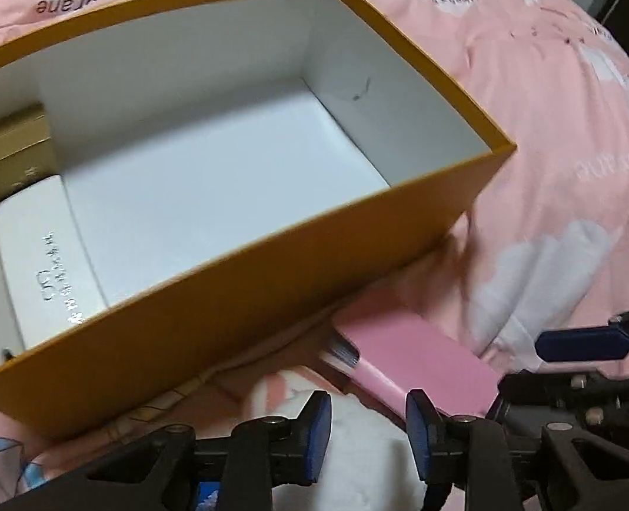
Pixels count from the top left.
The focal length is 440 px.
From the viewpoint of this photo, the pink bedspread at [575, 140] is 33 centimetres away.
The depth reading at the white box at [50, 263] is 23 centimetres.
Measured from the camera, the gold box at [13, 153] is 23 centimetres away.
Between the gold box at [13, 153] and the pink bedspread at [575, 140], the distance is 43 centimetres.
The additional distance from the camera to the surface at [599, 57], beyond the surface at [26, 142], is 19 centimetres.
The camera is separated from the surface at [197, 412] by 24 centimetres.
